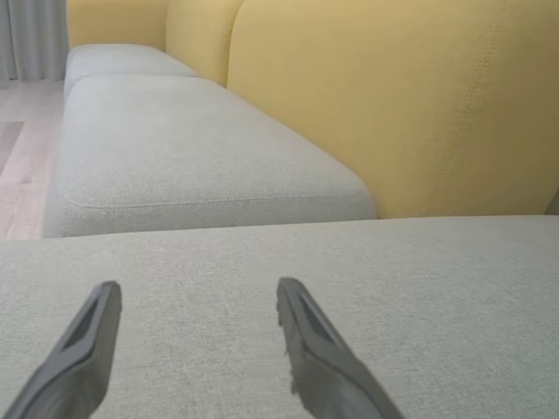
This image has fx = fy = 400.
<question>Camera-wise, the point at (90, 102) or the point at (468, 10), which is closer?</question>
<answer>The point at (468, 10) is closest.</answer>
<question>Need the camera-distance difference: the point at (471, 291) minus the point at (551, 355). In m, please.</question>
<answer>0.062 meters more distance.</answer>
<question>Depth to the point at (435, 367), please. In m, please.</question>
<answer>Its depth is about 0.292 meters.</answer>
